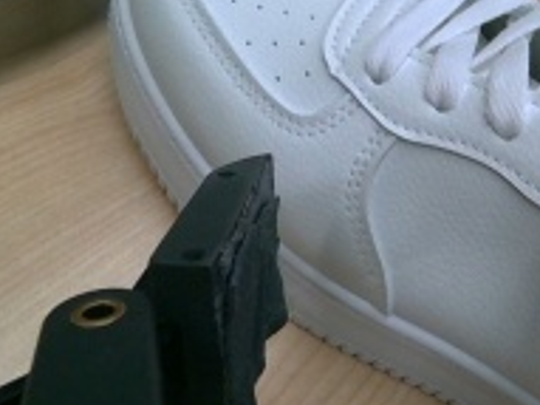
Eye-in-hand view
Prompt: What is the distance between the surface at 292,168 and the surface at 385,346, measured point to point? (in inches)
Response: 2.2 inches.

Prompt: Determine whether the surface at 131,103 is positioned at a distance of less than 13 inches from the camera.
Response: Yep.

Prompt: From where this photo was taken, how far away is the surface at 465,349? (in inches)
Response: 5.9 inches.

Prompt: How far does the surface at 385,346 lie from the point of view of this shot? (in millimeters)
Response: 165 millimeters.

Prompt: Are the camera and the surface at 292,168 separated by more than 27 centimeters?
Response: Nope.

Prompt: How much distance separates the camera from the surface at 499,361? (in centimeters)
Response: 14.4 centimeters.

